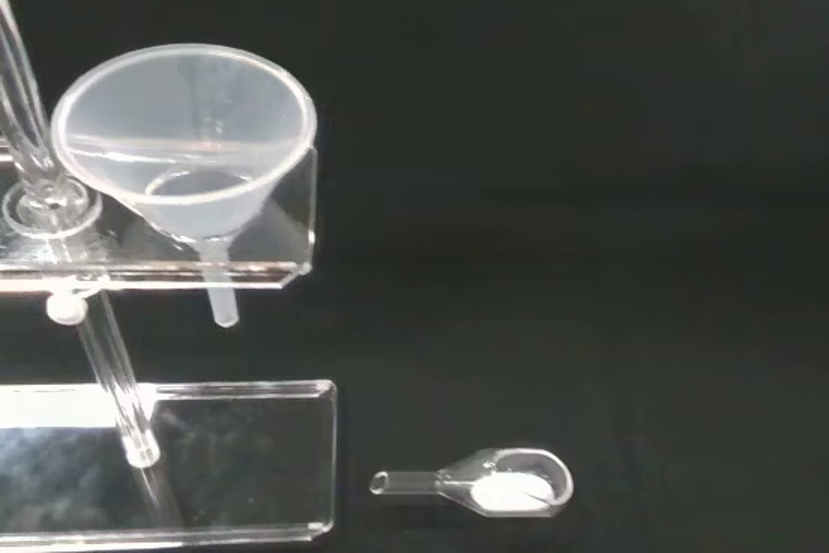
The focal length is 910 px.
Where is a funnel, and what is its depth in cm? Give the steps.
Position in the image: (185, 131)
Opposite edges: (141, 216), (286, 72)
Span in the image = sqrt((286 - 141)^2 + (216 - 72)^2) = 204 px
Real span: about 7.7 cm
Depth = focal length * real span / span in the image = 910 * 7.7 / 204 = 34.3 cm
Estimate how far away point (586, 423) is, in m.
0.534
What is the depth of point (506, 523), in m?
0.487
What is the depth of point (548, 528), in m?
0.488
